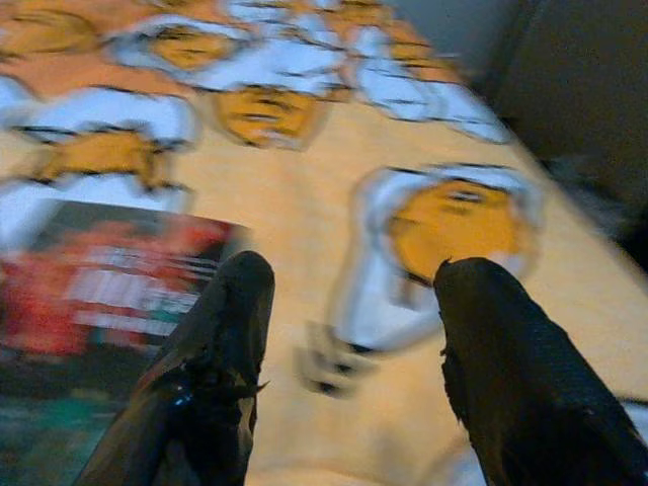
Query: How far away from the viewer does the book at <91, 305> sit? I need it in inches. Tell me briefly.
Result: Around 9.3 inches.
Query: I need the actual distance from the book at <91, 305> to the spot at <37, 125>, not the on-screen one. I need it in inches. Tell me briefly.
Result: Straight line: 8.2 inches.
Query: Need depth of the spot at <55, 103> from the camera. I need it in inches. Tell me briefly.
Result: 14.8 inches.
